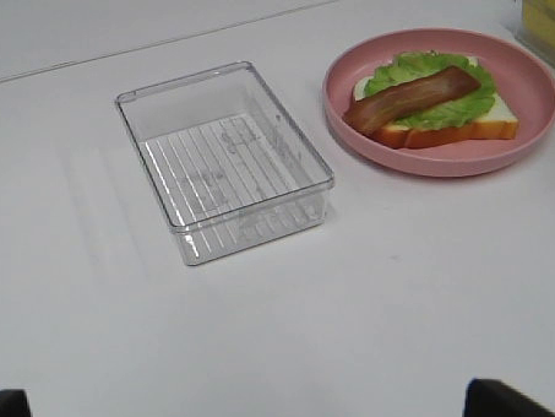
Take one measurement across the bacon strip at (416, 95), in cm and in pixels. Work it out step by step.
Physical size ~ 12.3 cm
Opposite edges: (348, 124), (468, 74)
Apparent size = sqrt((468 - 348)**2 + (124 - 74)**2) = 130 px
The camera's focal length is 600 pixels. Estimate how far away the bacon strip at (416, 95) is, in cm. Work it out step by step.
Depth = focal length * physical size / apparent size = 600 * 12.3 / 130 = 56.8 cm
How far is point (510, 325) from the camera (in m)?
0.424
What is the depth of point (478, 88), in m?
0.559
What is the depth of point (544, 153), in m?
0.540
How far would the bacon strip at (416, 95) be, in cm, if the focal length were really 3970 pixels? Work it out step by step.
Depth = focal length * physical size / apparent size = 3970 * 12.3 / 130 = 375.6 cm
